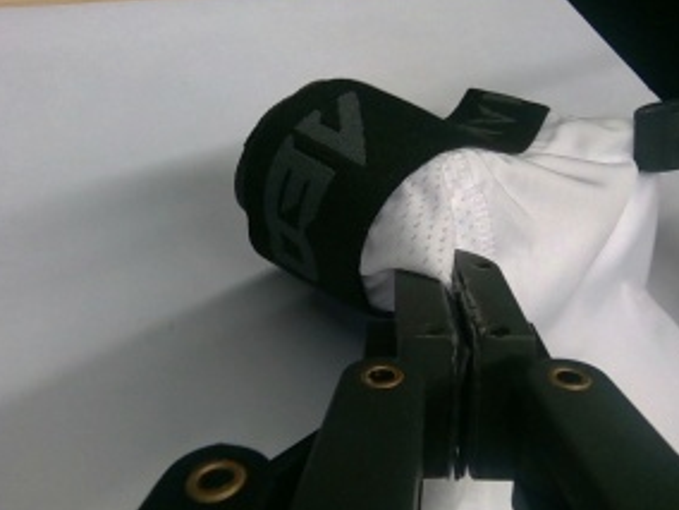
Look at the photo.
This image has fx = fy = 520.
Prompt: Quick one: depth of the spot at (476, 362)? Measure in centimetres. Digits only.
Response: 7.7

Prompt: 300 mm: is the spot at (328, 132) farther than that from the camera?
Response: nope

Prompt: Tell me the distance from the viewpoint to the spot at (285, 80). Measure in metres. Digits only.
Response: 0.225

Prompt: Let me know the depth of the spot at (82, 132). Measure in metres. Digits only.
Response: 0.176

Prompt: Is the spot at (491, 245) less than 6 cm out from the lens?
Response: nope

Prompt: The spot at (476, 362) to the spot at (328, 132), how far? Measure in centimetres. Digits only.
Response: 5.4

